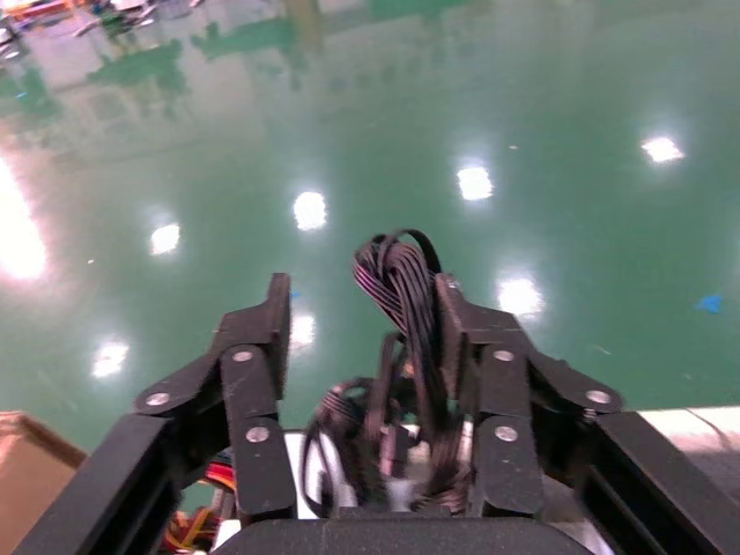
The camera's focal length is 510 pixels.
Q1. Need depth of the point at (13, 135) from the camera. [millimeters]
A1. 3866

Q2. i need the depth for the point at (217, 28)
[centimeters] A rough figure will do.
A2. 522

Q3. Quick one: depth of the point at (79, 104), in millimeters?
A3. 4138

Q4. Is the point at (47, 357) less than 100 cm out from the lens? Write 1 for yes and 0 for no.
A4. 0

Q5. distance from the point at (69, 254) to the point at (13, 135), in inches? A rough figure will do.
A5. 89

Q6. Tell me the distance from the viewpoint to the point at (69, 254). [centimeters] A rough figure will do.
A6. 243

